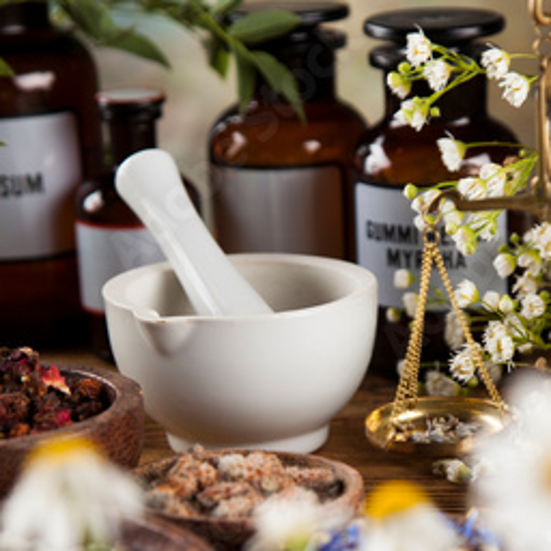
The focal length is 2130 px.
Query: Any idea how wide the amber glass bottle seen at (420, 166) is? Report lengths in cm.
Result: Maybe 6.8 cm.
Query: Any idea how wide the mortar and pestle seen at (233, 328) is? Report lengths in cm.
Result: Maybe 8.5 cm.
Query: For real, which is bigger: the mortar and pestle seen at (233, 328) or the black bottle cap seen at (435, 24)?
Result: The mortar and pestle, at its longest.
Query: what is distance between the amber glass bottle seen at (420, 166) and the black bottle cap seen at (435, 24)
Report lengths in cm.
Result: My estimate is 5.9 cm.
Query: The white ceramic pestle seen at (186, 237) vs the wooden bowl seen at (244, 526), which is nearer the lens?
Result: The wooden bowl, it seems.
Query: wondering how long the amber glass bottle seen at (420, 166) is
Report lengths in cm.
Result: around 15.7 cm
